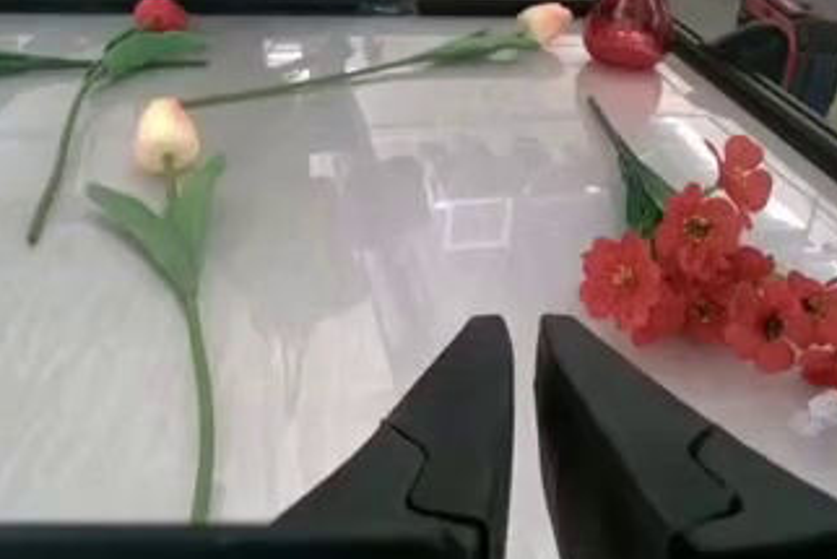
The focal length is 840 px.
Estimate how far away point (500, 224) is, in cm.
43.1
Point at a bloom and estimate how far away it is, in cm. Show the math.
Pixel: (622, 289)
Edge pixels: (582, 258), (661, 297)
Size in the image = √((661 − 582)² + (297 − 258)²) = 88 px
True size ≈ 3.7 cm
Depth = focal length × true size / size in the image = 840 × 3.7 / 88 = 35.3 cm
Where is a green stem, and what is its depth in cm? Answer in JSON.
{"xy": [55, 178], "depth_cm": 43.5}
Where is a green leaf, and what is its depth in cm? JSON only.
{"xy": [149, 50], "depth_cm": 58.7}
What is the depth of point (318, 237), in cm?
40.8
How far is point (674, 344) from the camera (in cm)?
35.5
